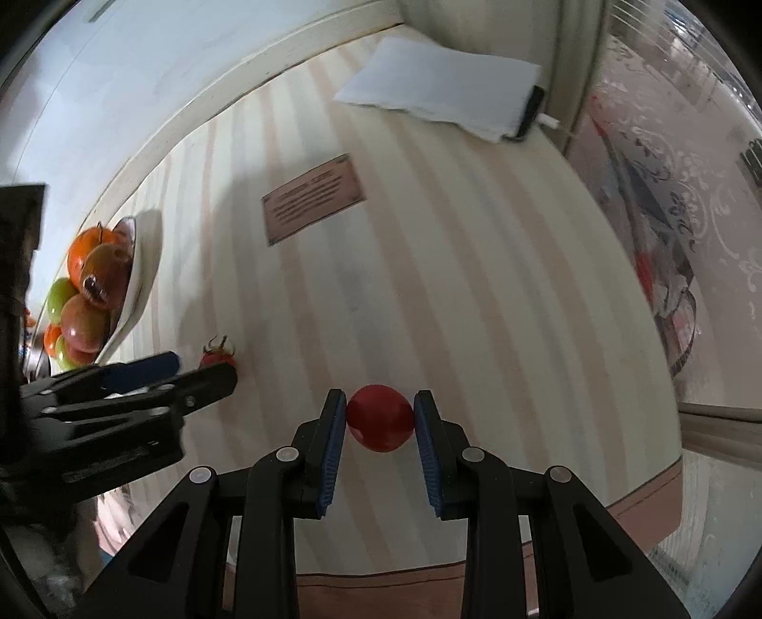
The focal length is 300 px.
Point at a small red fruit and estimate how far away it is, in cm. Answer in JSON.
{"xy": [379, 415], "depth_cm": 11.2}
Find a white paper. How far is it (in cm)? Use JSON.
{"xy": [480, 93], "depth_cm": 15.8}
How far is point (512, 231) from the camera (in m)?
0.15
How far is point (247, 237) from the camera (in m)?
0.21
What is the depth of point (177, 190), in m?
0.26
